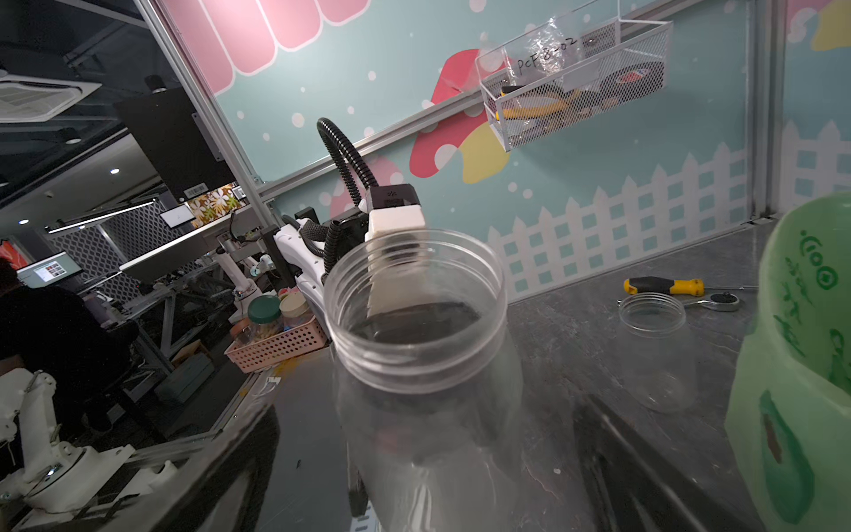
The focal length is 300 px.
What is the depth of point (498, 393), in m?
0.100
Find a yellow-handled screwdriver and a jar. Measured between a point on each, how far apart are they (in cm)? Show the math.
Yellow-handled screwdriver: pixel (654, 283), depth ≈ 52.7 cm
Jar: pixel (654, 333), depth ≈ 32.8 cm
Offset across the image ≈ 16.2 cm
Depth offset = 52.7 - 32.8 = 19.9 cm
Distance = √(offset across the image² + depth offset²) = √(16.2² + 19.9²) = 25.7 cm
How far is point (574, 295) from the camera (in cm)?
62.3
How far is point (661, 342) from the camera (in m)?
0.330
